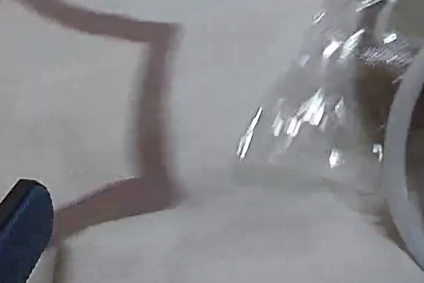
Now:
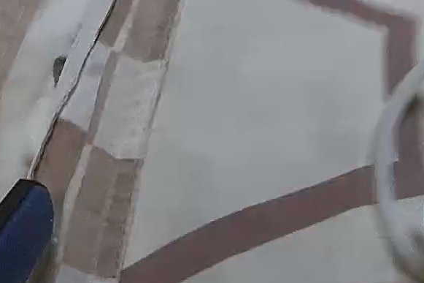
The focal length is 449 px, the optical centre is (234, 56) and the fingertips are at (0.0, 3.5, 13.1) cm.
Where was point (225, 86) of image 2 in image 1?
[3, 123]
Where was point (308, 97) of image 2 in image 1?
[72, 123]
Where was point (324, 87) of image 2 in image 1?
[86, 111]
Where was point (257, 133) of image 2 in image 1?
[25, 162]
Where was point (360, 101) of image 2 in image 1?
[117, 118]
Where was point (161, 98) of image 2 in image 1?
out of view
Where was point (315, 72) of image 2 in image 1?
[77, 97]
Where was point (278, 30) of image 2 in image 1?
[51, 63]
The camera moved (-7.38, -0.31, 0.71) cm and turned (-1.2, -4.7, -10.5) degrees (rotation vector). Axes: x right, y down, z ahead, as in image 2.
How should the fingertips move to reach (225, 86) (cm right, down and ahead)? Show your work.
Match in image 1: (3, 123)
Lens distortion: too large to triangulate
Estimated depth ≈ 15.2 cm
Right of the camera = (x - centre x) · depth / focal length = (225 - 234) · 15.2 / 449 = -0.3 cm
Down from the camera = (y - centre y) · depth / focal length = (86 - 56) · 15.2 / 449 = 1.0 cm
From the fingertips = (right, down, depth) - fingertips = (-0.3, 1.0, 15.2) - (0.0, 3.5, 13.1) = (-0.3, -2.5, 2.1) cm
If I closed now, would that point be between the fingertips? no
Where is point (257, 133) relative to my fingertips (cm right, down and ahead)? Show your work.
Match in image 1: (25, 162)
Lens distortion: too large to triangulate
Estimated depth ≈ 14.0 cm
Right of the camera = (x - centre x) · depth / focal length = (257 - 234) · 14.0 / 449 = 0.7 cm
Down from the camera = (y - centre y) · depth / focal length = (133 - 56) · 14.0 / 449 = 2.4 cm
From the fingertips = (right, down, depth) - fingertips = (0.7, 2.4, 14.0) - (0.0, 3.5, 13.1) = (0.7, -1.1, 0.9) cm
If I closed now, would that point be between the fingertips? maybe
